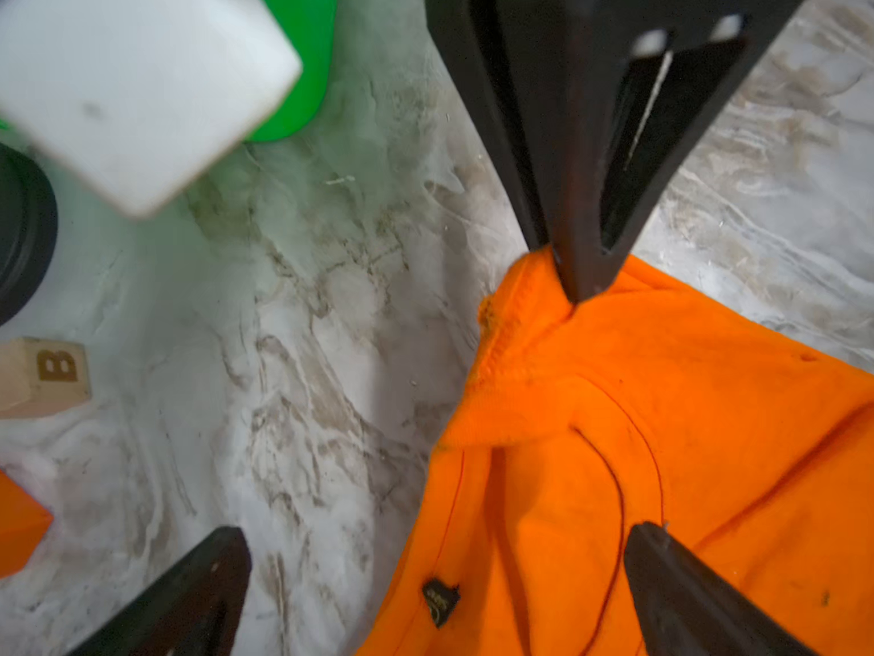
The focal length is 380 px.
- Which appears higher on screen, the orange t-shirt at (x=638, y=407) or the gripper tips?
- The orange t-shirt at (x=638, y=407)
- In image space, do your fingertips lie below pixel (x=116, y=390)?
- Yes
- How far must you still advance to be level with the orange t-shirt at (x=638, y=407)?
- 2.8 inches
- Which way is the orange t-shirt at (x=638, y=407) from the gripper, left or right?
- Right
